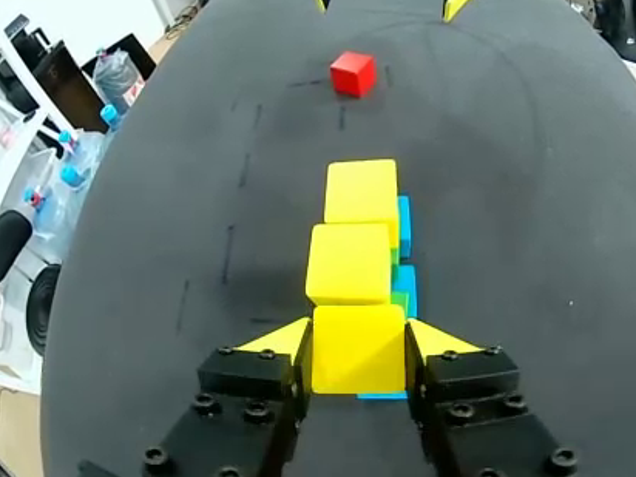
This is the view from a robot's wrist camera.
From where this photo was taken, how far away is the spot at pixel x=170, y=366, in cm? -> roughly 21.0 centimeters
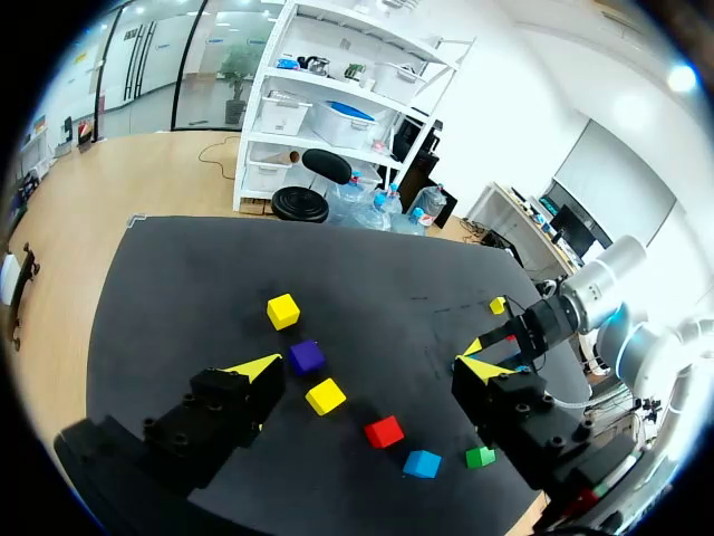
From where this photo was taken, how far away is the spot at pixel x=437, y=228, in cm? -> roughly 244.5 centimeters
